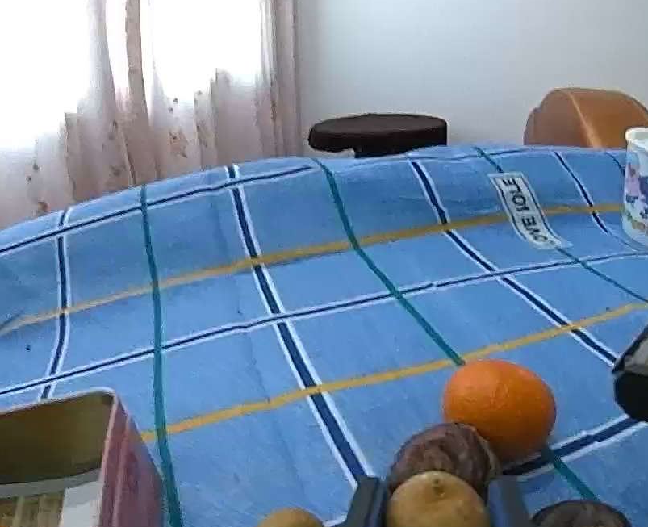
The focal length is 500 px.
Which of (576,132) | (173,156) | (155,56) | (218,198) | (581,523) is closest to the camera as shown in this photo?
(581,523)

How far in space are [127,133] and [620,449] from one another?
4.848 ft

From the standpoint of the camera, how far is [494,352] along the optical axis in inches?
9.76

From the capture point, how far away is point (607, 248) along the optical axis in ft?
1.207

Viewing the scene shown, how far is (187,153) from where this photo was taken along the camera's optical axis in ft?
5.600

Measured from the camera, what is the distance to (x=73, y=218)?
0.386m

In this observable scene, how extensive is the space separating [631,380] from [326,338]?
0.585 ft

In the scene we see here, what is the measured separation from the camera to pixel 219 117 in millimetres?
2001

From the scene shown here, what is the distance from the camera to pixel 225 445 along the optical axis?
0.677ft

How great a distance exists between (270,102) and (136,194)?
1.935m

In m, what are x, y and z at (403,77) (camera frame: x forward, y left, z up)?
(2.383, -0.354, 0.964)

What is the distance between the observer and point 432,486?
10.0cm

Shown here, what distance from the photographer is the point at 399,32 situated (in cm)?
230.6

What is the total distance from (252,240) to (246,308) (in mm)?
76

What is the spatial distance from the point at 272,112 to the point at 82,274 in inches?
78.41

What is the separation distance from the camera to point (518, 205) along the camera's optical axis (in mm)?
407

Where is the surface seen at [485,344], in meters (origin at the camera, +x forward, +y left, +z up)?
(0.256, -0.088, -0.043)

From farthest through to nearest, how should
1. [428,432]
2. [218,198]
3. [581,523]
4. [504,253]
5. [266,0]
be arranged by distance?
[266,0] → [218,198] → [504,253] → [428,432] → [581,523]

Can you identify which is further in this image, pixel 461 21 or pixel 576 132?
pixel 461 21

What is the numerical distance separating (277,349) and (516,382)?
13.9 cm

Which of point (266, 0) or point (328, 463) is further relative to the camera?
point (266, 0)

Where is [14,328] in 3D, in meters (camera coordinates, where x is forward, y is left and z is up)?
(0.331, 0.246, -0.035)

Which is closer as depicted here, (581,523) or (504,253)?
(581,523)
